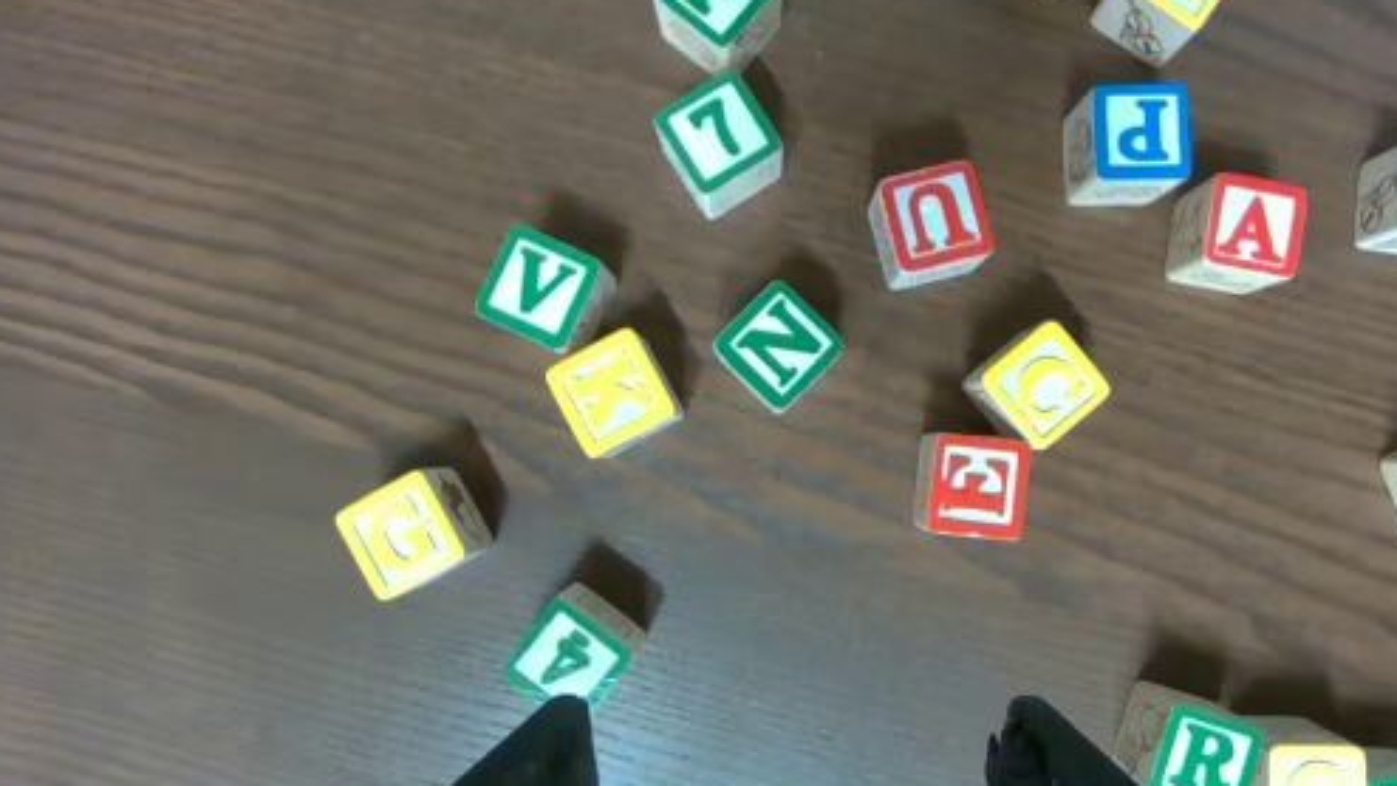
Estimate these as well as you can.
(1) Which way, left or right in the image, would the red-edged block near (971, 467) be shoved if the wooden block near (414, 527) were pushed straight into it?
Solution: right
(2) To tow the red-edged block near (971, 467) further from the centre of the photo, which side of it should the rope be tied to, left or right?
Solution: right
